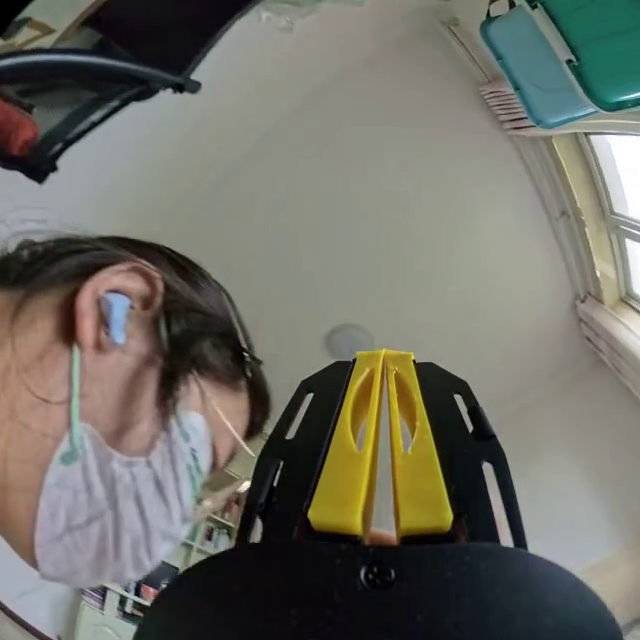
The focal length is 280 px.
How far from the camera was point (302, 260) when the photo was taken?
212.3 centimetres

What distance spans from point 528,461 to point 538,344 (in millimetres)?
1046

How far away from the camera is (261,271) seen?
86.78 inches

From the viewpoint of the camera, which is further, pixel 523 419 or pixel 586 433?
pixel 523 419

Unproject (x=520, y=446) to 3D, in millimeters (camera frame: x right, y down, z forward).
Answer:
(1745, 1097, 1918)

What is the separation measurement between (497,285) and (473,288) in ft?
0.654

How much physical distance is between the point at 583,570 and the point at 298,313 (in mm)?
2839

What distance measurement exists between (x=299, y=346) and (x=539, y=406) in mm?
2292

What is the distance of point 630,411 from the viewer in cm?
127.3

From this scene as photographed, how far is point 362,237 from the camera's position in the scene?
1.980 metres

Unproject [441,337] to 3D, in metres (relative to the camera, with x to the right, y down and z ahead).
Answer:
(0.962, 0.125, 2.126)

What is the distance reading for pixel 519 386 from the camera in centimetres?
214.0

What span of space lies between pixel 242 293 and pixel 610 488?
322.4cm

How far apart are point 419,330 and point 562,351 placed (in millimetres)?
1415

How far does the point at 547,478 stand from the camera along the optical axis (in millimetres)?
1517

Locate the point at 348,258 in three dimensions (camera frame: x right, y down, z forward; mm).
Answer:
(196, -448, 2057)

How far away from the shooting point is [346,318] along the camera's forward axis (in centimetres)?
221.3

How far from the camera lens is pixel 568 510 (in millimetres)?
1204

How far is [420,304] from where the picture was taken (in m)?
2.068
